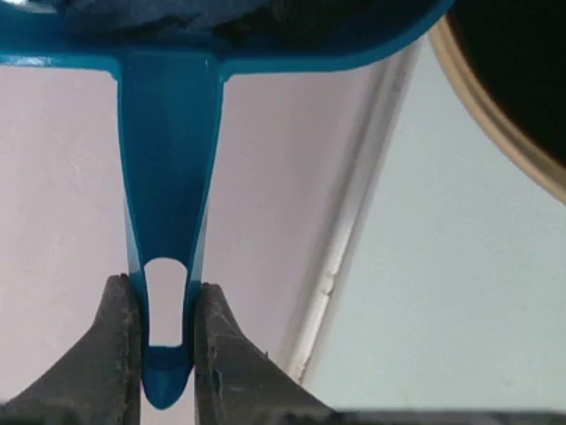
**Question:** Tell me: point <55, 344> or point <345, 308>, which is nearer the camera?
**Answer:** point <55, 344>

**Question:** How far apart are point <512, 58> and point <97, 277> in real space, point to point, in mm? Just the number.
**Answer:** 339

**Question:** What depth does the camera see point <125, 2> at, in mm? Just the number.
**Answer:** 113

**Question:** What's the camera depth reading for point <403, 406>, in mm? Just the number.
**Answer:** 453

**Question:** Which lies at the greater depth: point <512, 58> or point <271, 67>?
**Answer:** point <512, 58>

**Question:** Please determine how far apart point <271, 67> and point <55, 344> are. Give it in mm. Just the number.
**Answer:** 365

